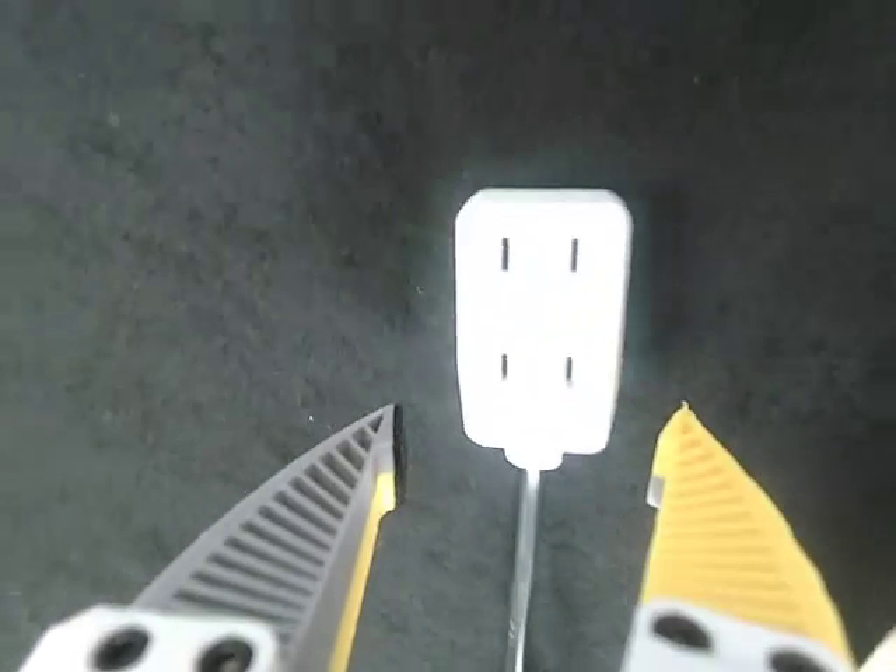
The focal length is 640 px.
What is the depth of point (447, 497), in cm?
15.5
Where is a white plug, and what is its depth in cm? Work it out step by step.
Location: (539, 252)
Opposite edges: (457, 329), (622, 329)
Span in pixels = 622 - 457 = 165 px
Real span ≈ 2.9 cm
Distance = focal length × real span / span in pixels = 640 × 2.9 / 165 = 11.2 cm
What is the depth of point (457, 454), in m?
0.150
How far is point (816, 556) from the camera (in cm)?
14.6
